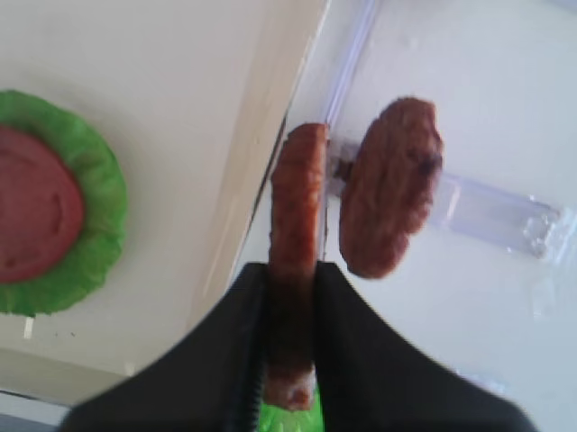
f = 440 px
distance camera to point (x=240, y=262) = 10.5 inches.
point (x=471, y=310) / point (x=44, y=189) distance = 10.1 inches.
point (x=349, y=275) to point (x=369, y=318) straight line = 7.4 inches.
